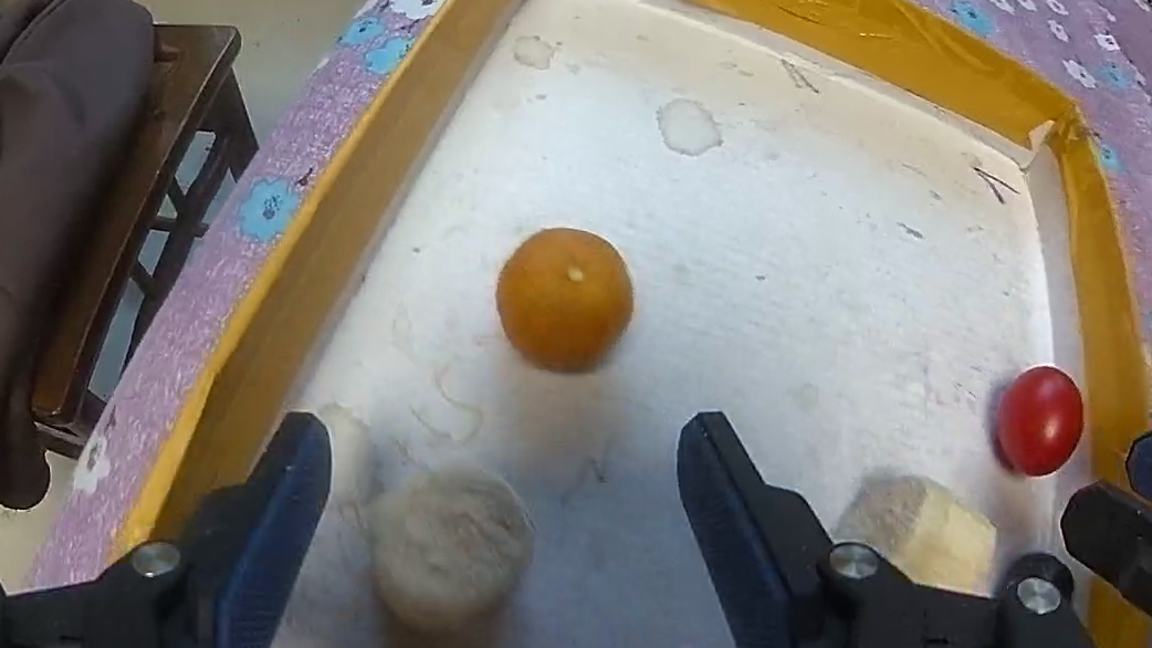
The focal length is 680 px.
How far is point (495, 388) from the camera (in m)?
0.159
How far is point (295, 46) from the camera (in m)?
1.340
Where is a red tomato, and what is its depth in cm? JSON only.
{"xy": [1043, 405], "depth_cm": 14.4}
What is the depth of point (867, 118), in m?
0.223
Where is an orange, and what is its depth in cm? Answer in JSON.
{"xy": [564, 295], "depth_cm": 14.5}
